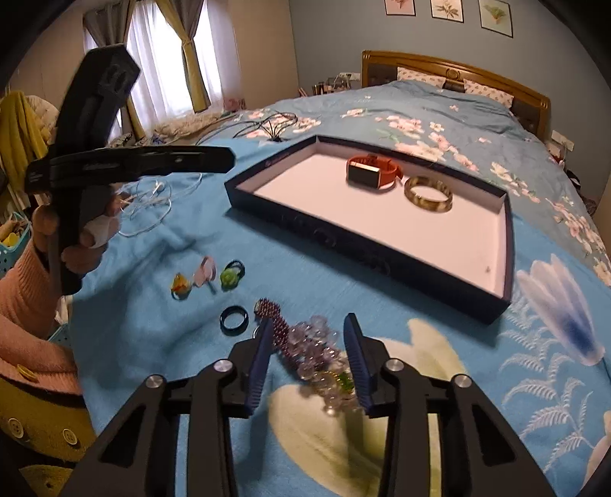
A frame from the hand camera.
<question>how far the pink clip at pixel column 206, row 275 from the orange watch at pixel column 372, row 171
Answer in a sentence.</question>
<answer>The straight-line distance between the pink clip at pixel column 206, row 275 and the orange watch at pixel column 372, row 171 is 21.0 cm.</answer>
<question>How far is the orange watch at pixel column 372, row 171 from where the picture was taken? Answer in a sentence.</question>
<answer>Looking through the camera, the orange watch at pixel column 372, row 171 is about 25.0 cm away.</answer>
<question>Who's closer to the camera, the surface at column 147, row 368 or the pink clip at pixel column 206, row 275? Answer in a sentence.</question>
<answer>Between the surface at column 147, row 368 and the pink clip at pixel column 206, row 275, the one that comes first in depth is the surface at column 147, row 368.</answer>
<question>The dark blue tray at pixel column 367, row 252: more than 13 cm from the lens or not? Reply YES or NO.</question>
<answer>YES</answer>
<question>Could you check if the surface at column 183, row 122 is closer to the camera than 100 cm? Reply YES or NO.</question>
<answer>NO</answer>
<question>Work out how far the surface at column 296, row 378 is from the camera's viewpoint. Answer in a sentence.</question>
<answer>The surface at column 296, row 378 appears at a camera distance of 13.4 cm.</answer>
